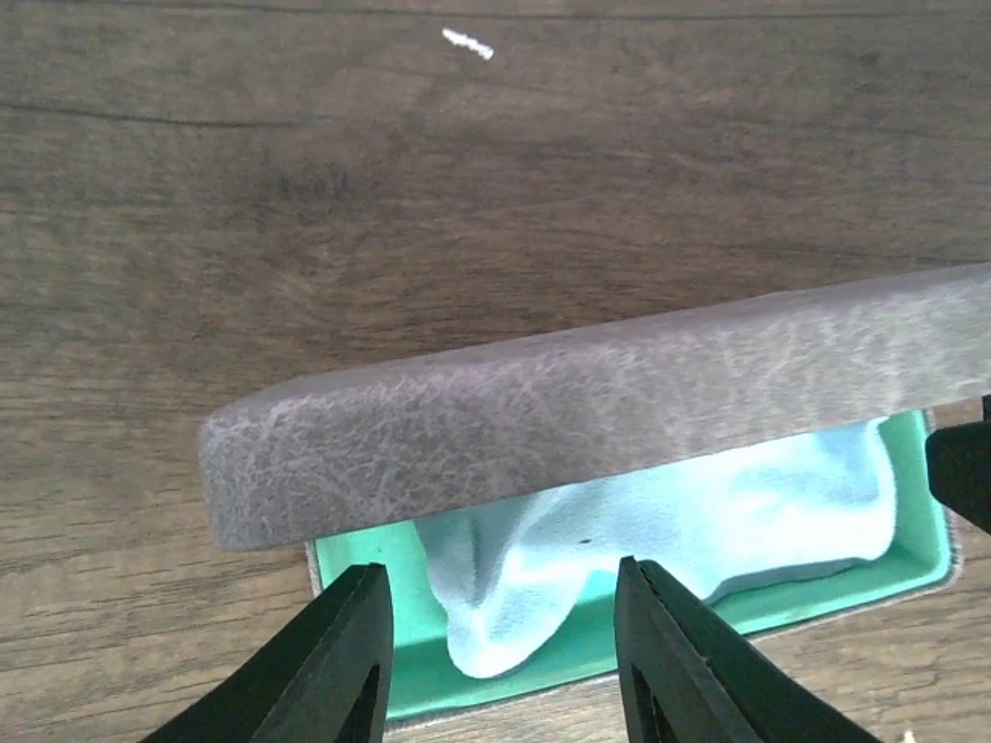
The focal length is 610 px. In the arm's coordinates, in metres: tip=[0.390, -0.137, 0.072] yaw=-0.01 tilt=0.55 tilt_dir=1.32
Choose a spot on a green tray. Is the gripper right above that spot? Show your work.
Green tray: at (428, 684)
Where the gripper would land: (481, 555)
Offset right in the image: about -0.011 m
Offset up in the image: about -0.032 m
Image right, in the arm's axes = (cos(yaw), sin(yaw)) = (cos(-0.01), sin(-0.01)) = (1.000, -0.010)
Image up, in the arm's axes = (-sin(yaw), cos(yaw)) = (0.010, 1.000)
Move = offset right * image right + offset up * image up = -0.011 * (1.000, -0.010) + (-0.032) * (0.010, 1.000) = (-0.011, -0.032) m
Goal = tip + move = (0.390, -0.137) + (-0.011, -0.032) = (0.379, -0.169) m
Distance to move = sqrt((-0.011)^2 + (-0.032)^2) = 0.034 m
Lined up (within 0.02 m)? 0.034 >= 0.02, so no
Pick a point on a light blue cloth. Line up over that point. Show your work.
Light blue cloth: at (799, 506)
Where the gripper would land: (481, 555)
Offset right in the image: about 0.084 m
Offset up in the image: about 0.007 m
Image right, in the arm's axes = (cos(yaw), sin(yaw)) = (cos(-0.01), sin(-0.01)) = (1.000, -0.010)
Image up, in the arm's axes = (-sin(yaw), cos(yaw)) = (0.010, 1.000)
Move = offset right * image right + offset up * image up = 0.084 * (1.000, -0.010) + 0.007 * (0.010, 1.000) = (0.084, 0.006) m
Goal = tip + move = (0.390, -0.137) + (0.084, 0.006) = (0.474, -0.131) m
Distance to move = sqrt(0.084^2 + 0.006^2) = 0.084 m
Lined up before moving (within 0.02 m)? 0.084 >= 0.02, so no
